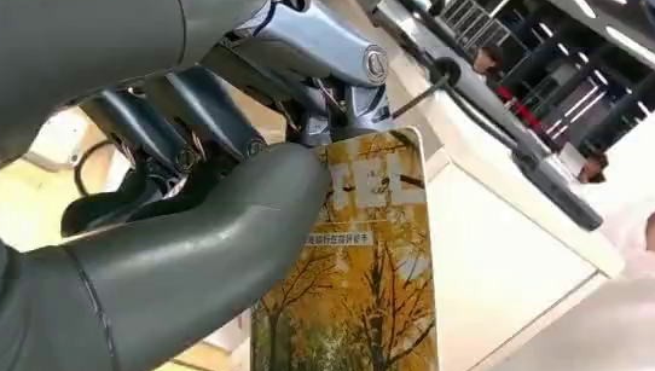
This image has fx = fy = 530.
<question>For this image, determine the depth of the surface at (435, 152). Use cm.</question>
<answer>Approximately 32.1 cm.</answer>
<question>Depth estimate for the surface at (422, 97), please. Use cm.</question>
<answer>That's 35.7 cm.</answer>
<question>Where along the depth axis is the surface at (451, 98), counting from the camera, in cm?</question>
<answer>35.5 cm from the camera.</answer>
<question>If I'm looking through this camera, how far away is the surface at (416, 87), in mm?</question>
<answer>Roughly 371 mm.</answer>
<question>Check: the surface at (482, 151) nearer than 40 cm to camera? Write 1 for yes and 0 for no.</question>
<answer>1</answer>
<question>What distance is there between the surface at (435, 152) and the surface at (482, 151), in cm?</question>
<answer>Roughly 2.8 cm.</answer>
